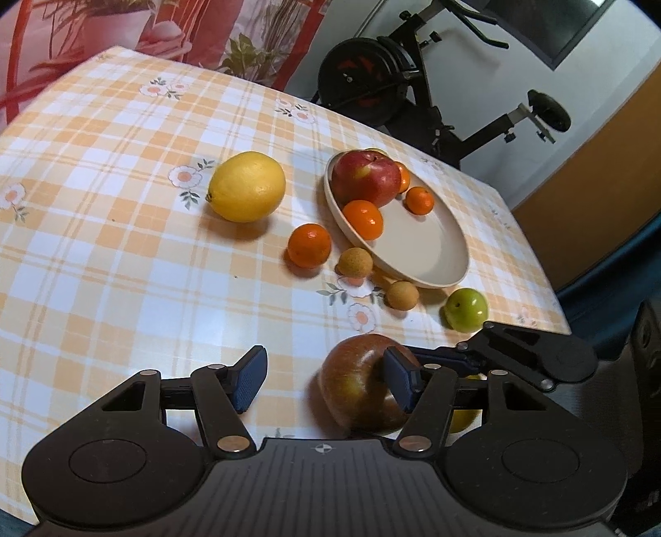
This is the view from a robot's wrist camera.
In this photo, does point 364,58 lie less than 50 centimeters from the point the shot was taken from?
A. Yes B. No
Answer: B. No
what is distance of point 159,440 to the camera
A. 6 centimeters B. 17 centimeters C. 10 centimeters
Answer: A. 6 centimeters
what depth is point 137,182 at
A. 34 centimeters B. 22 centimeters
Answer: B. 22 centimeters
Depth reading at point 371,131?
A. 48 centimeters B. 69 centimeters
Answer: A. 48 centimeters
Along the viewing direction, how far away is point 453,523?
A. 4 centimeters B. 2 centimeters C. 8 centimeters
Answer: A. 4 centimeters
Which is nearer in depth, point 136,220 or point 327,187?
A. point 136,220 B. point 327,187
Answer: A. point 136,220
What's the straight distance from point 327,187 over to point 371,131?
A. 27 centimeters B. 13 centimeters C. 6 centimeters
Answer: A. 27 centimeters
